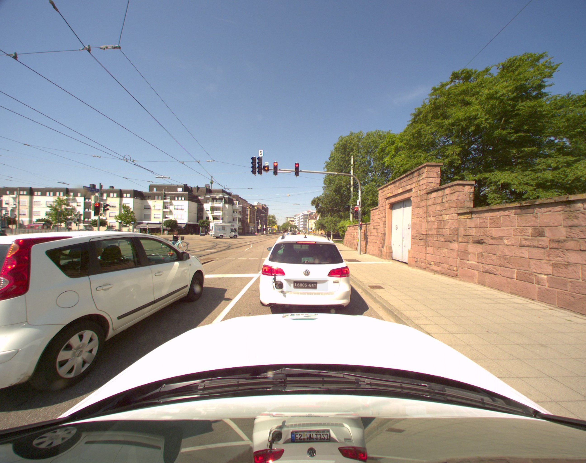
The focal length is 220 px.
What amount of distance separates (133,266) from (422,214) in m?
8.64

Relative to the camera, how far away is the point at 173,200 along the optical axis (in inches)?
2566

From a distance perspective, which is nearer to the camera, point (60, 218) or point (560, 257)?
point (560, 257)

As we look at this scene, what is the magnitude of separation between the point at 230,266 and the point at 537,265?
9104 millimetres

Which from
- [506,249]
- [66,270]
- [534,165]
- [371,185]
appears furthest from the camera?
[371,185]

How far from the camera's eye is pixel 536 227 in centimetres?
431

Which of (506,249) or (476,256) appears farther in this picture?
(476,256)

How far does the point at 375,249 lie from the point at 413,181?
540 cm

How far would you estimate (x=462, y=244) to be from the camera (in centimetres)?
623

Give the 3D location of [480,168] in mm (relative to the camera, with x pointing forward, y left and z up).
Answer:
(11963, -9998, 3334)

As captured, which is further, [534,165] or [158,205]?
[158,205]

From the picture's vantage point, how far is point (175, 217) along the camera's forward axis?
65.1 meters

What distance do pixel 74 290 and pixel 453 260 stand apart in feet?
26.7

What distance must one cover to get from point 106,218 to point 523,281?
81256mm

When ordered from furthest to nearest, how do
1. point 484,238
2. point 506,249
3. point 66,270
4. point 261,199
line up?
point 261,199 → point 484,238 → point 506,249 → point 66,270

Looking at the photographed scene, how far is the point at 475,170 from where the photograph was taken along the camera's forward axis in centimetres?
1239

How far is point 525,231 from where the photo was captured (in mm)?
4506

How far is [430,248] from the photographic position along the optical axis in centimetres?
765

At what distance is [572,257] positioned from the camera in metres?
3.73

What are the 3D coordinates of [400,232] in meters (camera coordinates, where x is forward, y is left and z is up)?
(10.48, -4.95, -0.13)

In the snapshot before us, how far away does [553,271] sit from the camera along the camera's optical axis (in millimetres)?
3984

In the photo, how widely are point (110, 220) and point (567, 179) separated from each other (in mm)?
82146

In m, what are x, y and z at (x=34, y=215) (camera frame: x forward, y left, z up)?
(62.13, 74.27, 4.06)
